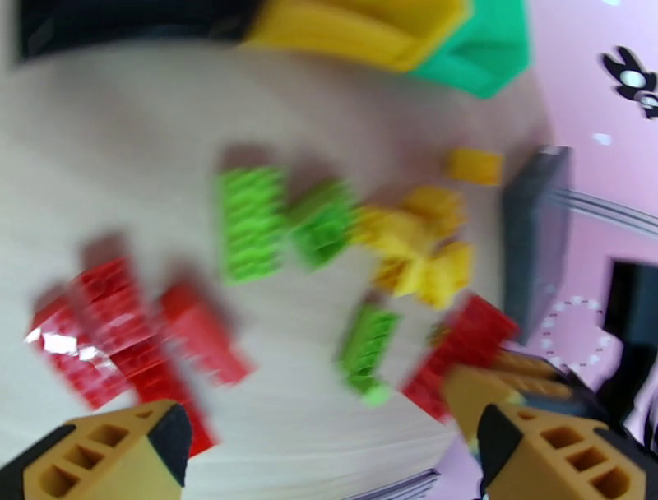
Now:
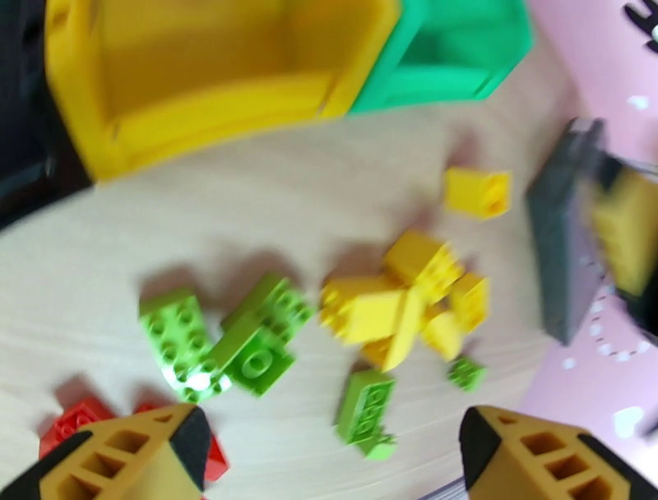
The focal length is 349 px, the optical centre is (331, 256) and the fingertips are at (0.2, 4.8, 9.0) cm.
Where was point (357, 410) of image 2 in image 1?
[365, 341]
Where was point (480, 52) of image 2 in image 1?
[490, 64]
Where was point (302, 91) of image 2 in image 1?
[390, 42]
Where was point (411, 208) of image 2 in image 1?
[425, 168]
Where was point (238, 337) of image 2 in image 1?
[311, 207]
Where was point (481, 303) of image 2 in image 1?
[465, 269]
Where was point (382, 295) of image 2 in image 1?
[409, 217]
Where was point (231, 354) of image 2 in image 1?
[308, 214]
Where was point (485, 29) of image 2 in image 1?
[497, 48]
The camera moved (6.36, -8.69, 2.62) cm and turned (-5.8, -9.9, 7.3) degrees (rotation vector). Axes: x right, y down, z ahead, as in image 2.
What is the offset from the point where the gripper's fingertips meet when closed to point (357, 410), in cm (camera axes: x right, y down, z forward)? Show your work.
Match in image 1: (365, 341)
Lens distortion: too large to triangulate
Depth by eye ≈ 24.5 cm
Right of the camera ≈ 2.0 cm
Down from the camera ≈ 11.8 cm
From the fingertips = (right, down, depth) − fingertips = (2.0, 11.8, 24.5) − (0.2, 4.8, 9.0) = (1.8, 7.0, 15.5) cm
Would the fingertips close on that exact spot? no
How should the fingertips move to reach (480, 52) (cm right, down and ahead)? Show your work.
Match in image 1: (490, 64)
Lens distortion: too large to triangulate
Depth by eye ≈ 18.3 cm
Right of the camera ≈ 10.0 cm
Down from the camera ≈ -13.6 cm
From the fingertips = (right, down, depth) − fingertips = (10.0, -13.6, 18.3) − (0.2, 4.8, 9.0) = (9.8, -18.4, 9.3) cm
Would the fingertips close on that exact spot? no
